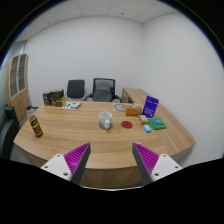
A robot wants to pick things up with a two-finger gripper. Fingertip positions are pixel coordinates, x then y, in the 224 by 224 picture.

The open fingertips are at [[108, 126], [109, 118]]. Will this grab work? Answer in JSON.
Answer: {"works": true}

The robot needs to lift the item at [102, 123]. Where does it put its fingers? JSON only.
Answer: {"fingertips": [[98, 118], [110, 122]]}

